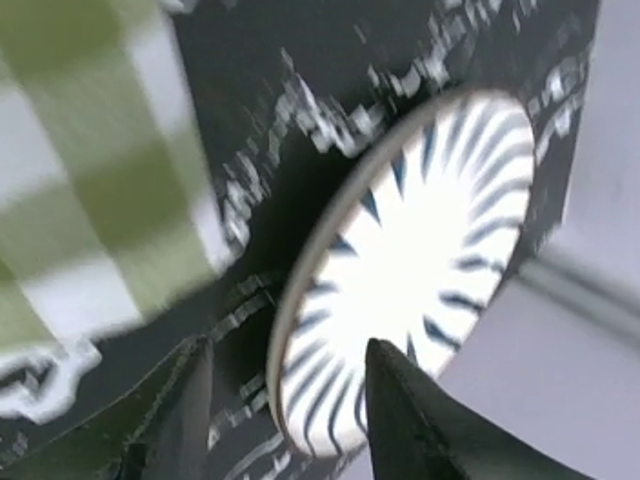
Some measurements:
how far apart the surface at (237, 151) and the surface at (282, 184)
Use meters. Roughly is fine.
approx. 0.03 metres
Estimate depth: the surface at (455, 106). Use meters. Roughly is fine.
approx. 0.30 metres
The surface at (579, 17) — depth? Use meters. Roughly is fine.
approx. 0.40 metres
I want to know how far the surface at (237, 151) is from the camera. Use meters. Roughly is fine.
approx. 0.24 metres
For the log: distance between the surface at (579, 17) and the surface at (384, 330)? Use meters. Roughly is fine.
approx. 0.20 metres
